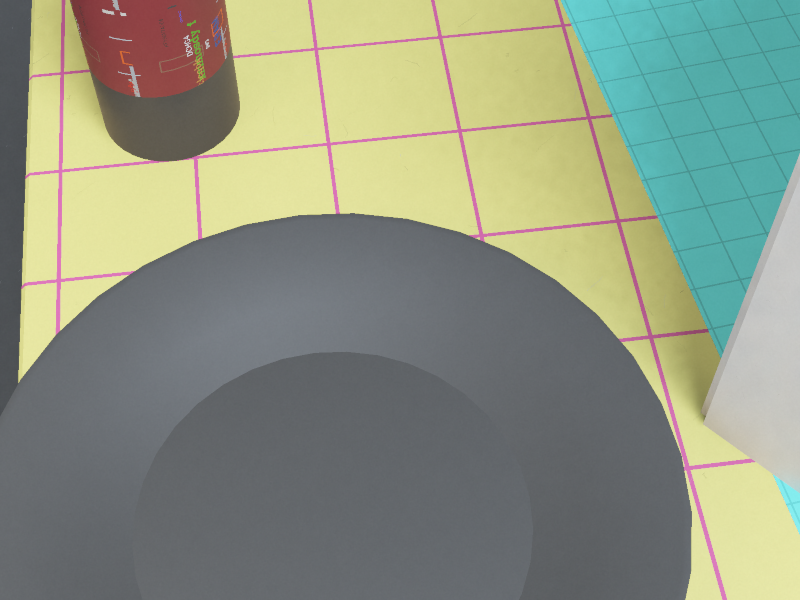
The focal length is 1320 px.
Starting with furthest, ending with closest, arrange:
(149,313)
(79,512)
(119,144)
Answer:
(119,144) > (149,313) > (79,512)

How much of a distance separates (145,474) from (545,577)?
14.8 centimetres

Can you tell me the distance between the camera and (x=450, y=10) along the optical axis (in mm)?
615

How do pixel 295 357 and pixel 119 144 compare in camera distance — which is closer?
pixel 295 357

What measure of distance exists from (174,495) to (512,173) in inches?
7.84

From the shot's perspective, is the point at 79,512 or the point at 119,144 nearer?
the point at 79,512

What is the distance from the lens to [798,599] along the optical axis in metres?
0.45

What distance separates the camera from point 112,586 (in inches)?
17.70

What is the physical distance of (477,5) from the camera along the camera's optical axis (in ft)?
2.02

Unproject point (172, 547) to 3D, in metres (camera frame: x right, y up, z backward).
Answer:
(-0.080, -0.087, -0.460)

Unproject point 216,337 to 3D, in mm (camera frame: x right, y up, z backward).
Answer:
(-70, -14, -503)

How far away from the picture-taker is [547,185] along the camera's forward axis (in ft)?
1.82

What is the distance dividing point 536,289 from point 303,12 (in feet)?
0.65

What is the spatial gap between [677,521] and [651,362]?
0.263 feet

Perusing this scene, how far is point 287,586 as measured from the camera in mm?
452

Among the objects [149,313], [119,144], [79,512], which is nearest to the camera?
[79,512]

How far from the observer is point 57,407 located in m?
0.48

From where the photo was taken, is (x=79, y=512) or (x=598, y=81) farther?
(x=598, y=81)

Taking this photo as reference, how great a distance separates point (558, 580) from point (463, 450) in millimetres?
60

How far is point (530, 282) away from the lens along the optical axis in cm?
50.1

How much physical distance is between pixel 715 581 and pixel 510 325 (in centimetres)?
11.9

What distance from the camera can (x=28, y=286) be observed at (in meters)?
0.53

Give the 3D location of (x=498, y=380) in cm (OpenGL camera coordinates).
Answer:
(3.7, -3.0, -49.4)
